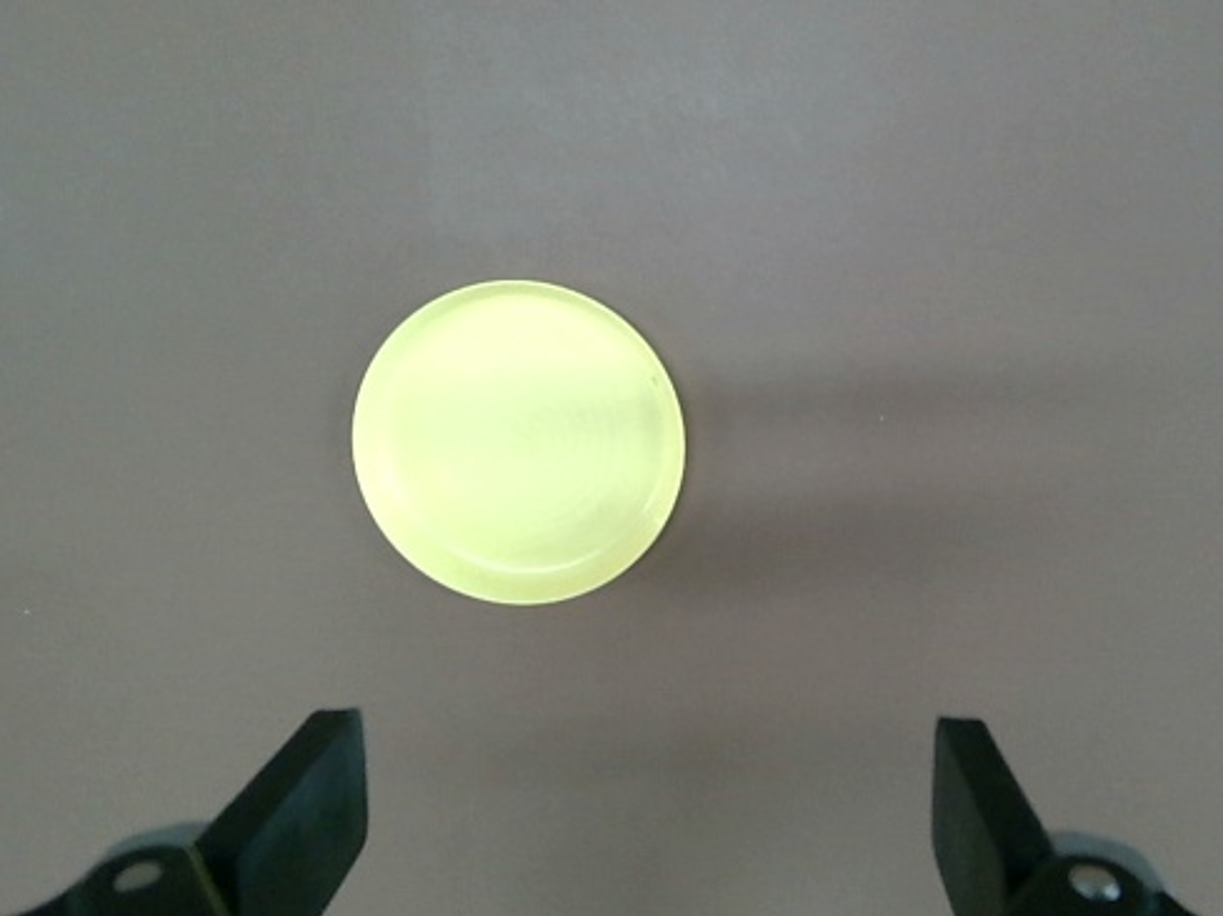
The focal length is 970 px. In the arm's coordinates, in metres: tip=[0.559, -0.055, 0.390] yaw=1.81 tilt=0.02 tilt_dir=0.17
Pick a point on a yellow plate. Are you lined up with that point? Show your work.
Yellow plate: pixel (518, 416)
Going straight down, the gripper lands at: (696, 397)
Gap right in the picture ≈ -0.101 m
Gap up in the picture ≈ -0.008 m
Picture right, in the arm's axes = (cos(yaw), sin(yaw)) = (cos(1.81), sin(1.81)) = (-0.237, 0.972)
Picture up, in the arm's axes = (-sin(yaw), cos(yaw)) = (-0.972, -0.237)
Move = gap right × picture right + gap up × picture up = -0.101 × (-0.237, 0.972) + (-0.008) × (-0.972, -0.237) = (0.032, -0.096) m
Goal = tip + move = (0.559, -0.055) + (0.032, -0.096) = (0.591, -0.151) m
Length of the move = √(0.032² + (-0.096)²) = 0.101 m
Lined up (within 0.02 m)? 0.101 ≥ 0.02, so no
